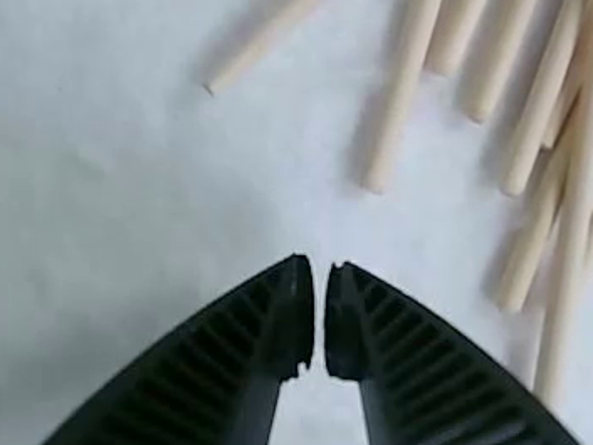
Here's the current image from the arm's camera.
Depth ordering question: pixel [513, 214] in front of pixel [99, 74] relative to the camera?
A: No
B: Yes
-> A
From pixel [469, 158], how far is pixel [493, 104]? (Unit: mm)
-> 13 mm.
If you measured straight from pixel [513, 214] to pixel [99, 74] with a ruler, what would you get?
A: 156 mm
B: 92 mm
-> B
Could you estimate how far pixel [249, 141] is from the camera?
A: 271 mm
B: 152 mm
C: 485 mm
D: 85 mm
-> B
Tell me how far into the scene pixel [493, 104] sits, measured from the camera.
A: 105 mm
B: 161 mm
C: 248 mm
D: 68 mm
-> B
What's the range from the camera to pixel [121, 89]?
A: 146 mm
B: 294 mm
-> A
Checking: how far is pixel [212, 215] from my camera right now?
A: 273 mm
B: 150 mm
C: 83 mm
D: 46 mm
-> B
